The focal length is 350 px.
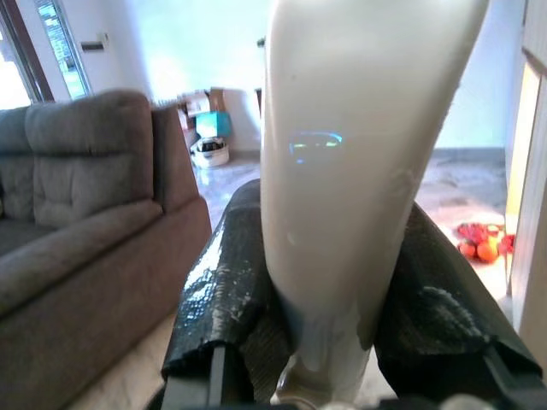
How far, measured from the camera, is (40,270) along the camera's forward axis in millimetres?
909

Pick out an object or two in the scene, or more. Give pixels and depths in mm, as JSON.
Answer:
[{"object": "handle", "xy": [359, 172], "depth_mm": 69}]

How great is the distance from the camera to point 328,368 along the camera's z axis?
0.069 meters

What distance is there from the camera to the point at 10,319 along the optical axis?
2.816 feet

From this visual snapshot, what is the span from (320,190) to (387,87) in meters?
0.023

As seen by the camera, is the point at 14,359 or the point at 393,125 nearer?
the point at 393,125

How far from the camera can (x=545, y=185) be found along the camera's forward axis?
77.7cm

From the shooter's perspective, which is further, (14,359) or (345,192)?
(14,359)

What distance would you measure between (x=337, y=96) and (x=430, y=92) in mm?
17

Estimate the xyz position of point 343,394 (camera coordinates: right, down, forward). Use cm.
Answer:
(1.6, 4.4, 7.8)

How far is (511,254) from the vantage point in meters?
1.425

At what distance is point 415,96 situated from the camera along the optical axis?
0.203 feet

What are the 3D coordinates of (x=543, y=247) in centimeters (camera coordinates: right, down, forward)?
(64.0, 11.7, 81.6)

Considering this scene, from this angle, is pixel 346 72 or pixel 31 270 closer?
pixel 346 72

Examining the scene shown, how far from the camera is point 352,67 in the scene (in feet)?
0.198

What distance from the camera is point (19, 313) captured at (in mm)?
870
